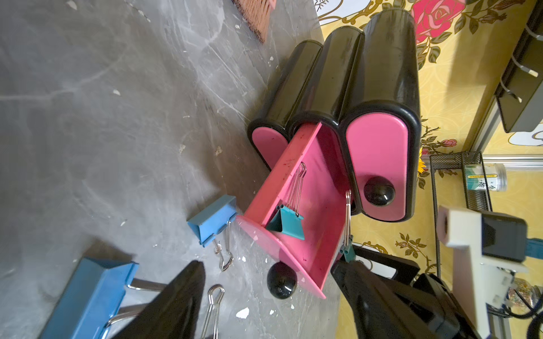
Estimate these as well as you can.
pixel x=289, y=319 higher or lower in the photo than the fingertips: Lower.
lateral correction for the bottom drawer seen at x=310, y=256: Right.
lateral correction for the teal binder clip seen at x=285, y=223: Right.
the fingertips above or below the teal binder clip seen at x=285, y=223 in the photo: Below.
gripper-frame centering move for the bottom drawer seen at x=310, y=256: 50mm to the right / 128mm down.
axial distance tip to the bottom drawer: 112mm.
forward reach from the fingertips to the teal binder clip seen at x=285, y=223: 81mm.
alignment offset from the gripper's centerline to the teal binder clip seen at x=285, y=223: 13mm to the right / 45mm down.
